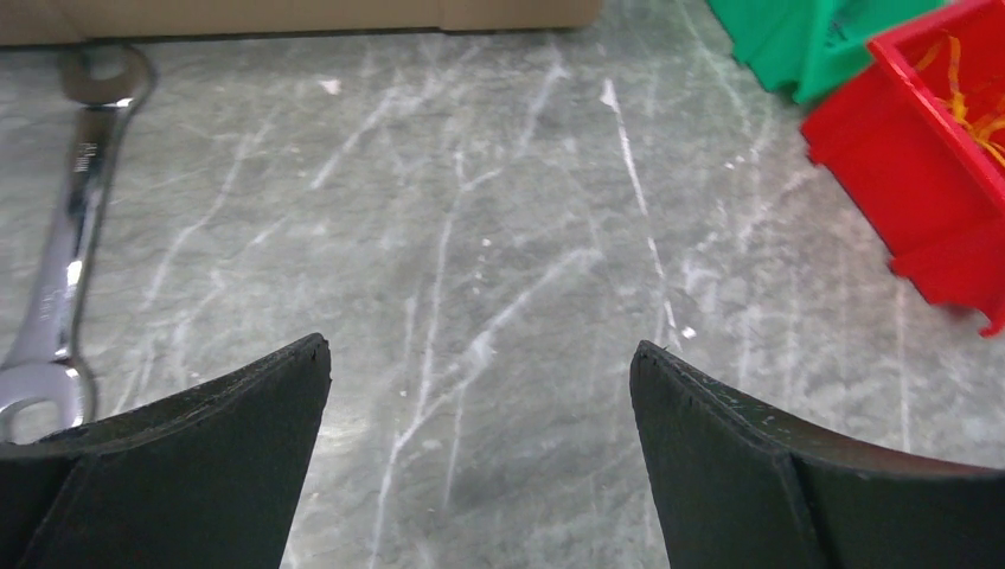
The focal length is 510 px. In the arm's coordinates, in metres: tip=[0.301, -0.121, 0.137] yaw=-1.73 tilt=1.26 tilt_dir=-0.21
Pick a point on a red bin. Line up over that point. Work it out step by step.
Red bin: pixel (906, 133)
Where the gripper would land: (449, 406)
Gap right in the image ≈ 0.251 m
Gap up in the image ≈ 0.154 m
Image right, in the arm's axes = (cos(yaw), sin(yaw)) = (cos(-1.73), sin(-1.73)) = (-0.159, -0.987)
Image up, in the arm's axes = (-sin(yaw), cos(yaw)) = (0.987, -0.159)
Move = gap right · image right + gap up · image up = 0.251 · (-0.159, -0.987) + 0.154 · (0.987, -0.159) = (0.112, -0.272) m
Target = tip + move = (0.301, -0.121) + (0.112, -0.272) = (0.413, -0.393) m
Distance to move = √(0.112² + (-0.272)²) = 0.294 m
Lined up to begin with (within 0.02 m)? 0.294 ≥ 0.02, so no
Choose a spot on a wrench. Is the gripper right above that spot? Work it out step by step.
Wrench: pixel (43, 368)
Where the gripper would land: (449, 406)
Gap right in the image ≈ -0.190 m
Gap up in the image ≈ 0.010 m
Image right, in the arm's axes = (cos(yaw), sin(yaw)) = (cos(-1.73), sin(-1.73)) = (-0.159, -0.987)
Image up, in the arm's axes = (-sin(yaw), cos(yaw)) = (0.987, -0.159)
Move = gap right · image right + gap up · image up = -0.190 · (-0.159, -0.987) + 0.010 · (0.987, -0.159) = (0.040, 0.186) m
Target = tip + move = (0.301, -0.121) + (0.040, 0.186) = (0.341, 0.065) m
Distance to move = √(0.040² + 0.186²) = 0.190 m
Lined up (within 0.02 m)? 0.190 ≥ 0.02, so no
